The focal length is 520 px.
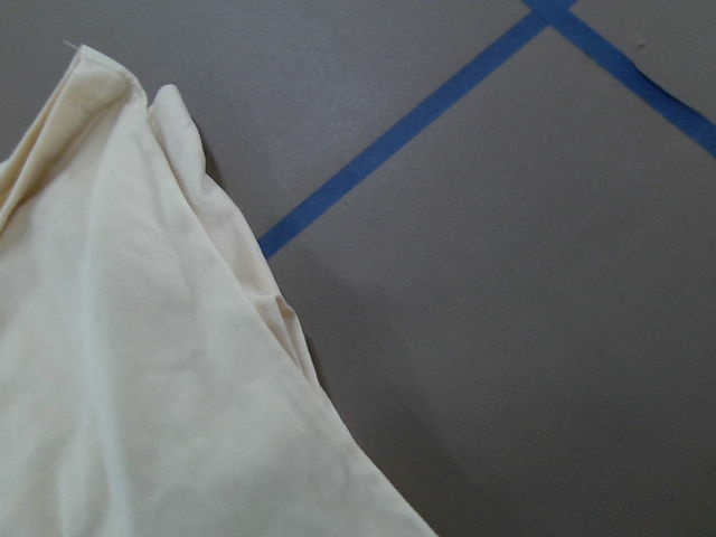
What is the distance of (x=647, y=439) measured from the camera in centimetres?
17.0

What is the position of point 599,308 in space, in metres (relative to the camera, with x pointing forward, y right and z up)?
(0.183, 0.085, -0.015)

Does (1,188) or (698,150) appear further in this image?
(1,188)

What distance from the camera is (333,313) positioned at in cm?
20.1

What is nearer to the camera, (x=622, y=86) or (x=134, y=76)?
(x=622, y=86)

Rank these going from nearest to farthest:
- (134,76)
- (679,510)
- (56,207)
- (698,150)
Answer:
(679,510)
(698,150)
(56,207)
(134,76)

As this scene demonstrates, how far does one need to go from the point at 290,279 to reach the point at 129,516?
10.4 cm

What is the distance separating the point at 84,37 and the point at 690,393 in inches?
12.28

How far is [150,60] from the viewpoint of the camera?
0.25 meters

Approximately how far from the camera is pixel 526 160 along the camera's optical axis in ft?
0.66

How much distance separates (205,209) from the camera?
212 mm

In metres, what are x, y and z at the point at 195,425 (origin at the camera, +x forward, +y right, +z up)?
(0.189, -0.060, -0.058)

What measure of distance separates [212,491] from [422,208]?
5.11 inches

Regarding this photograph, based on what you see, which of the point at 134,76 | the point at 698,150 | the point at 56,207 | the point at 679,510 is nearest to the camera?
the point at 679,510

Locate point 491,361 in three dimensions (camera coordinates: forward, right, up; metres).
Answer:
(0.186, 0.047, -0.034)

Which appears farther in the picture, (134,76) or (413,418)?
(134,76)

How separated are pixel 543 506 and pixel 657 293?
8.3cm

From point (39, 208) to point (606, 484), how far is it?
0.813 feet

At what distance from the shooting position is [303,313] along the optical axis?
0.20 meters

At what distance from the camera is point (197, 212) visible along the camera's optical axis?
0.21 meters

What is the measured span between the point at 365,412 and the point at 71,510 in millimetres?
118

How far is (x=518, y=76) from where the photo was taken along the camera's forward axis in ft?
0.69

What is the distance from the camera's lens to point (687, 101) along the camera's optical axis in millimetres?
195
